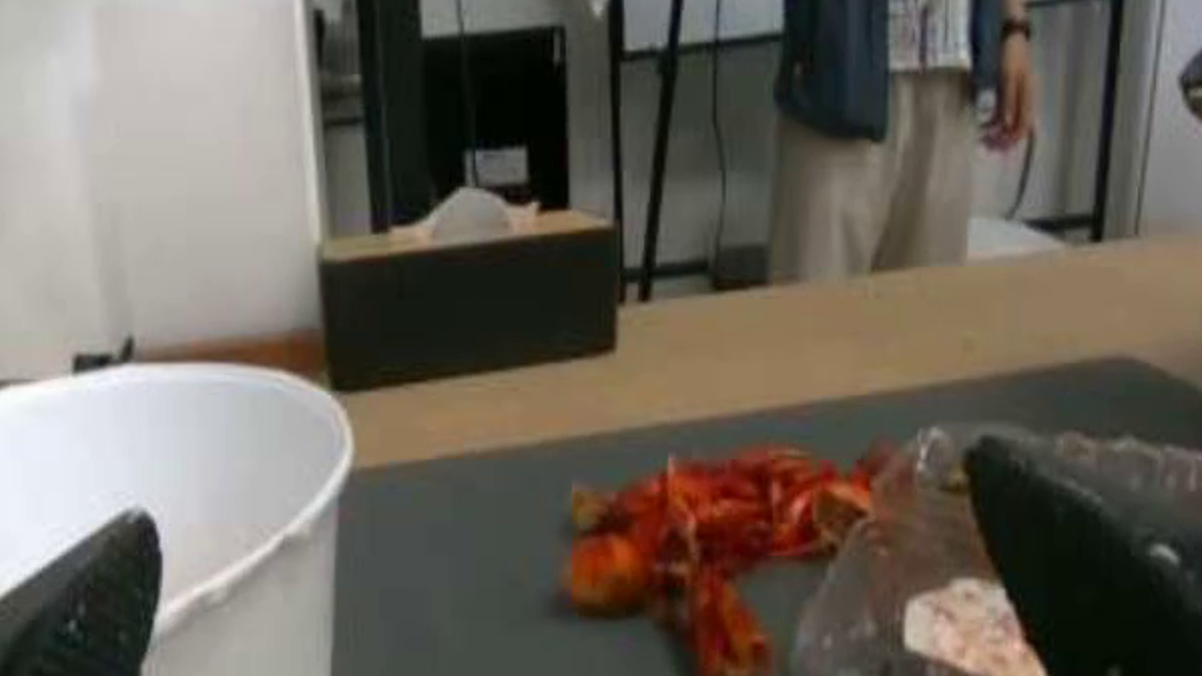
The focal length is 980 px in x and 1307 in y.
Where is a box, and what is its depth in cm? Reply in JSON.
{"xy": [412, 313], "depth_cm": 74.1}
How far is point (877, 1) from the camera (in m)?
1.530
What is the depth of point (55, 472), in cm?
46.6
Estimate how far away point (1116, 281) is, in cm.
83.8
